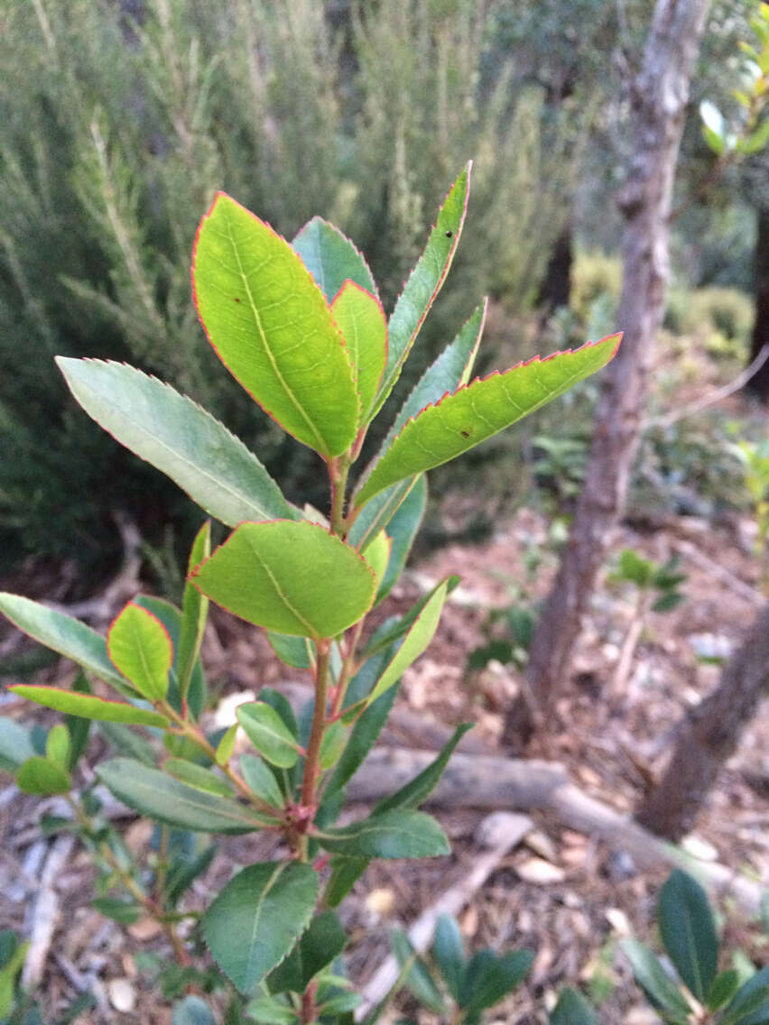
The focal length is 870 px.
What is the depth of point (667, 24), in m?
0.497
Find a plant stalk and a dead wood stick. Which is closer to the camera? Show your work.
Plant stalk: pixel (316, 724), depth ~ 27.6 cm
Dead wood stick: pixel (44, 913), depth ~ 56.1 cm
Compare the depths: 27.6 < 56.1
Closer to the camera: plant stalk
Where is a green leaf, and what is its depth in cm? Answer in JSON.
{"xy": [482, 413], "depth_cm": 20.4}
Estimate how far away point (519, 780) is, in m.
0.661
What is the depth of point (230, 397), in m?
0.787
